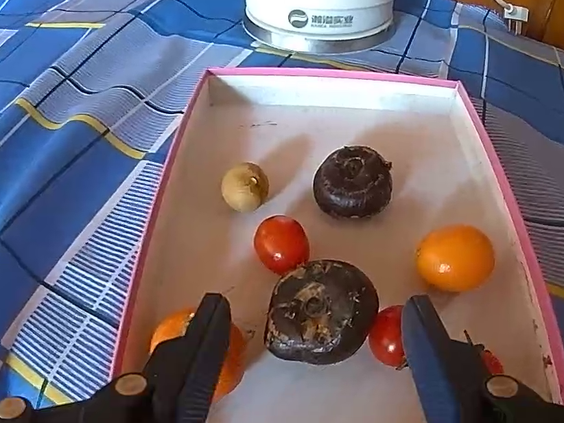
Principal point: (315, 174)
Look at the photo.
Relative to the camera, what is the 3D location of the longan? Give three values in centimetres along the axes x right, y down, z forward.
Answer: [-3.6, -0.4, 22.0]
